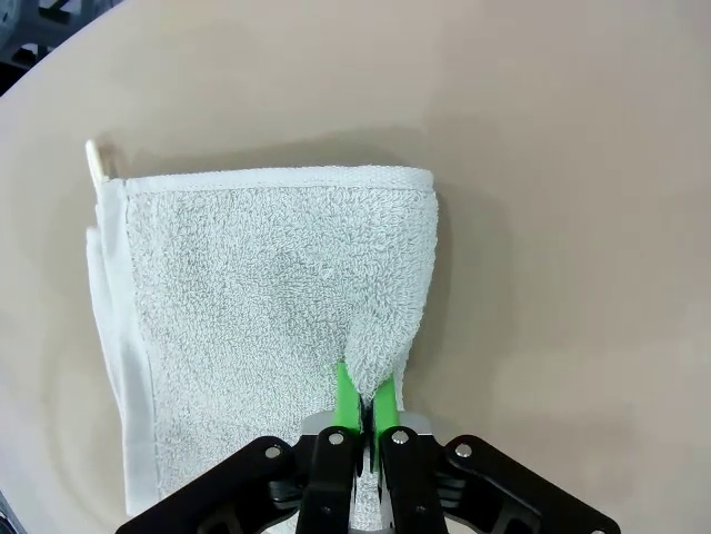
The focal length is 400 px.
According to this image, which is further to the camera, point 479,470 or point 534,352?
point 534,352

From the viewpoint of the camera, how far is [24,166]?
204mm

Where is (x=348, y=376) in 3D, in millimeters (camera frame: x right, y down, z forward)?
(-3, 35, 136)

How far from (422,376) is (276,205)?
0.092m

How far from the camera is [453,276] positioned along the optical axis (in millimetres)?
152

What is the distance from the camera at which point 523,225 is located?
14.1 centimetres

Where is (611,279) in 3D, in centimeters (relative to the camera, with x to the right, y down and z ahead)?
(9.9, 0.2, 13.6)

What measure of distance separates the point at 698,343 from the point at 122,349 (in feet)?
0.870

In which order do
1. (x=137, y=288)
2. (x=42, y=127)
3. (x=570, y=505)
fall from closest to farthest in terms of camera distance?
(x=570, y=505) < (x=137, y=288) < (x=42, y=127)

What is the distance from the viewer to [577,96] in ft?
0.405

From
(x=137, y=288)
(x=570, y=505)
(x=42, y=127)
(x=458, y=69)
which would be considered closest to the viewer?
(x=570, y=505)

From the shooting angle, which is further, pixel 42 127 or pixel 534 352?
pixel 42 127

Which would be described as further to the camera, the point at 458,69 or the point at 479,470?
the point at 458,69

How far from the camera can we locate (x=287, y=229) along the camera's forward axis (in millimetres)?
139

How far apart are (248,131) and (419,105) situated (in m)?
0.072

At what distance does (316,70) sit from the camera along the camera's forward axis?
146 millimetres

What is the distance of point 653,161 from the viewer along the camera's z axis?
0.121m

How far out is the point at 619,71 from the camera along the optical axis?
0.116 metres

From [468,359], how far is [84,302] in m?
0.222

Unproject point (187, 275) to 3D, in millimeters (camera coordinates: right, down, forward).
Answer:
(-68, 0, 152)

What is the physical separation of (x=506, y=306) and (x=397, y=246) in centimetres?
5.3

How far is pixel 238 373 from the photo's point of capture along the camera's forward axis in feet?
0.522

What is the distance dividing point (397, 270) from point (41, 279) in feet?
0.825
